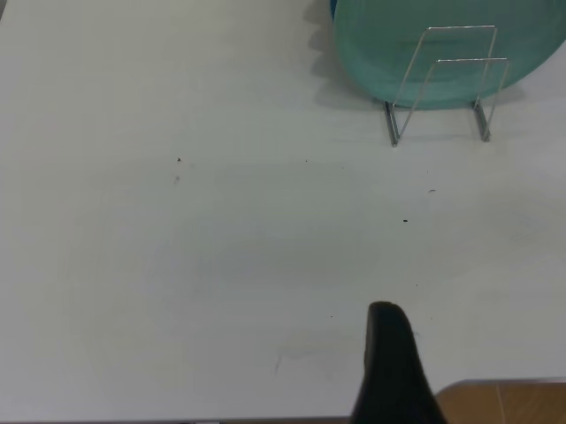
Determine whether the surface at x=363, y=108 is positioned at a distance of less than 50 inches from the camera.

Yes.

Estimate the real-world distance between the surface at x=10, y=407 and the surface at x=295, y=78. Report lengths in inches. Round it. Write numbers in words.

Fifteen inches.

Which is farther from the spot the photo was taken from, the surface at x=295, y=78 or the surface at x=509, y=249?

The surface at x=295, y=78.

Work out how far the surface at x=18, y=205 is from the camera's viewpoint. Report lengths in inches. Round it. Write numbers in words.

Nineteen inches.

Tell me how far into the scene the surface at x=226, y=187 sits, measured from the camera. Report lengths in inches. Round it. Write numbers in words.

Nineteen inches.

